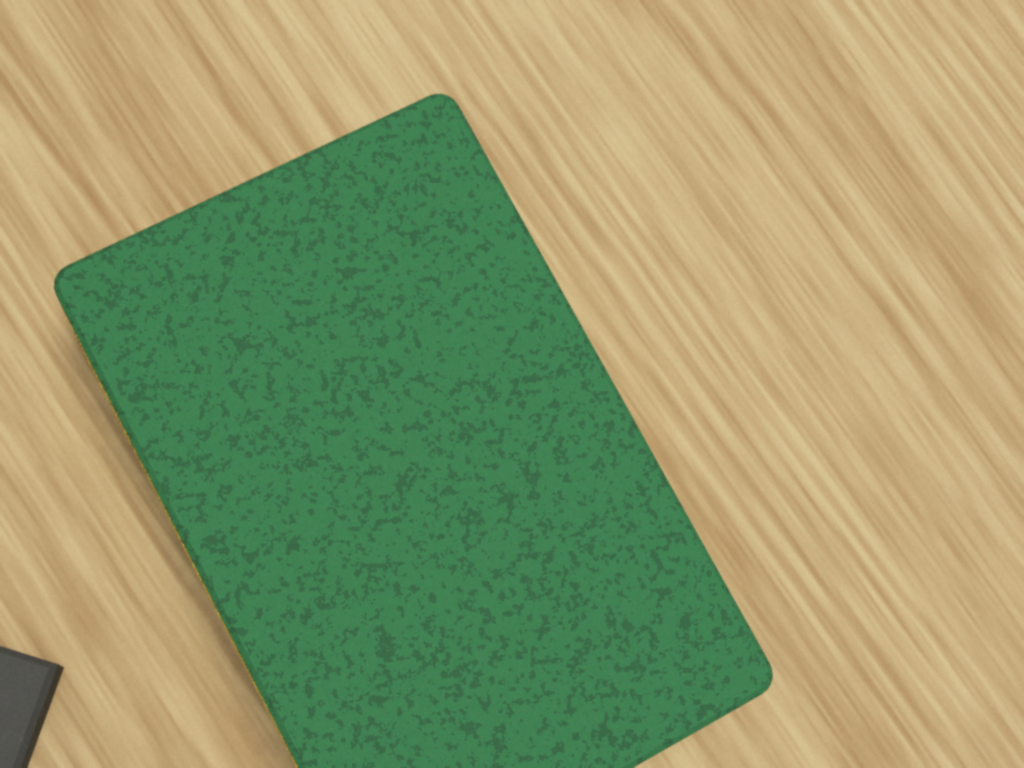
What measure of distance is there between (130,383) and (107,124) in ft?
0.237

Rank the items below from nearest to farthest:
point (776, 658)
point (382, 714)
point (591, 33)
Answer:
point (382, 714) < point (776, 658) < point (591, 33)

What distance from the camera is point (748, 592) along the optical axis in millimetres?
337

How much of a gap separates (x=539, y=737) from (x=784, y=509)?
79 mm

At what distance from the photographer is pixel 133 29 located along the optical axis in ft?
1.138

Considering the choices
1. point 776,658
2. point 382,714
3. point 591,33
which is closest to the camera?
point 382,714

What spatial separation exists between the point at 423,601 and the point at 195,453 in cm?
4.4

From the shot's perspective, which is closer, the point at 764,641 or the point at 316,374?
the point at 316,374

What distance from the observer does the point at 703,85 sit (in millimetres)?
358

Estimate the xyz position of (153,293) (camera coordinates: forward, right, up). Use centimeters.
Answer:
(29.5, -5.8, 1.5)

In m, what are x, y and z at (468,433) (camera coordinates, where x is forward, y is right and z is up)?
(0.296, -0.007, -0.008)

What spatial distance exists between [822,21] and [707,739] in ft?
0.474

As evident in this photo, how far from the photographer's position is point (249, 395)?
293 millimetres

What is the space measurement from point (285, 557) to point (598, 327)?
86mm

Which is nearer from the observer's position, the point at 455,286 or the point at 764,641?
the point at 455,286

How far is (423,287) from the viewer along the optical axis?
0.985ft

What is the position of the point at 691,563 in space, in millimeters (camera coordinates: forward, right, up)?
(295, 29, -29)

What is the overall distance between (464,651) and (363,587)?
1.9 cm

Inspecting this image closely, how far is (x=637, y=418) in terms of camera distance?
342mm

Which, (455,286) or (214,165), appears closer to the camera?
(455,286)

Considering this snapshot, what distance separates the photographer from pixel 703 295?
34.9 centimetres

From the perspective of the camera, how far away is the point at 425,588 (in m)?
0.289

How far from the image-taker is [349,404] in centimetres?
29.4
